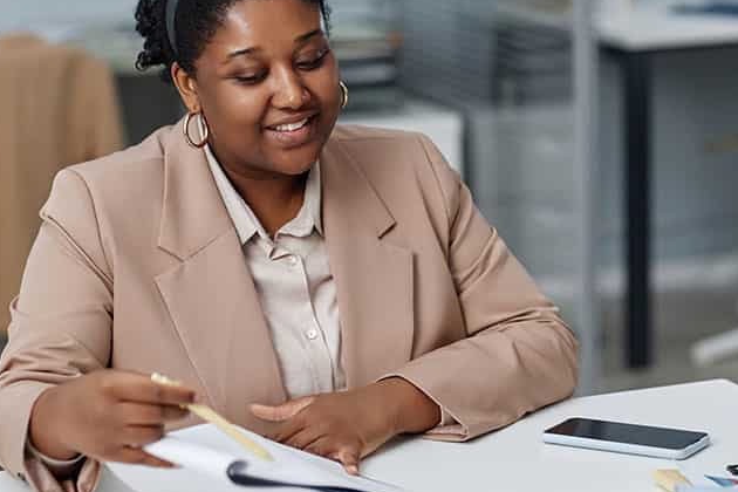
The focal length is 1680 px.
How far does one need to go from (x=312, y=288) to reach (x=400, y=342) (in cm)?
11

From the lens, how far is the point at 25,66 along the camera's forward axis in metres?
3.19

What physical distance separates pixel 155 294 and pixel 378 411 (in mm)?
253

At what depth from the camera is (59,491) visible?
1.46 m

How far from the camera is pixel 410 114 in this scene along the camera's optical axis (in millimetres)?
3845

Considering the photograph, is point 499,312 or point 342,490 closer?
point 342,490

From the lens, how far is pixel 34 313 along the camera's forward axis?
5.25 ft

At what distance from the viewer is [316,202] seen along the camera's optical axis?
175 cm

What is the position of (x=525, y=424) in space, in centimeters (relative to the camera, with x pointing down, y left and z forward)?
(17, -15, 165)

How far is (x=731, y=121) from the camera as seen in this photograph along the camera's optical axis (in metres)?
4.70

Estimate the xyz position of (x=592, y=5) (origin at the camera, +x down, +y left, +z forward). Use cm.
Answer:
(-49, -46, 342)

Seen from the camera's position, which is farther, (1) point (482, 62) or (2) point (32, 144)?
(1) point (482, 62)

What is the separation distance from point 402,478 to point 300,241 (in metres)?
0.32

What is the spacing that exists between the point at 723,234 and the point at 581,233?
4.37 ft

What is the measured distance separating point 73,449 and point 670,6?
3.07 metres

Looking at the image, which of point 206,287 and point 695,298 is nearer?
point 206,287

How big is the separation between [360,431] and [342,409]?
28mm

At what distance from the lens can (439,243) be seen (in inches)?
70.0

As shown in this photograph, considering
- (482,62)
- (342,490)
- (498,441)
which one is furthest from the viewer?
(482,62)

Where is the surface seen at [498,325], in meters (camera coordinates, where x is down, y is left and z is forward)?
(0.08, -0.14, 1.76)

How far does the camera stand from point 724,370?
154 inches

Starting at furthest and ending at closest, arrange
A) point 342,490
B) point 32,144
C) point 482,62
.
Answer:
point 482,62, point 32,144, point 342,490

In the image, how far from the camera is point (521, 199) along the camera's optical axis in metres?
3.85
